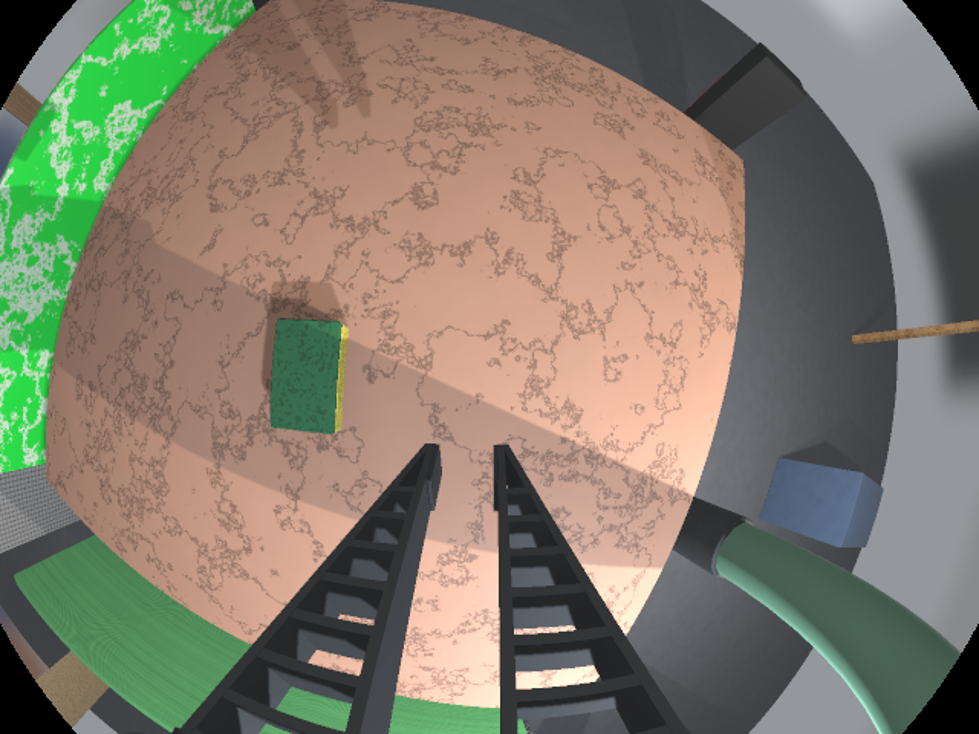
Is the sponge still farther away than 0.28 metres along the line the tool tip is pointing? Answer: No
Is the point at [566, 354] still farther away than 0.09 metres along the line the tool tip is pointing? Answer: Yes
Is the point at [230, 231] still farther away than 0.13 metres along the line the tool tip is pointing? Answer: Yes
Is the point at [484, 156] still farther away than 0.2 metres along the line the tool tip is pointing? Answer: Yes
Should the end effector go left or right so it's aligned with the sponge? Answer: Left
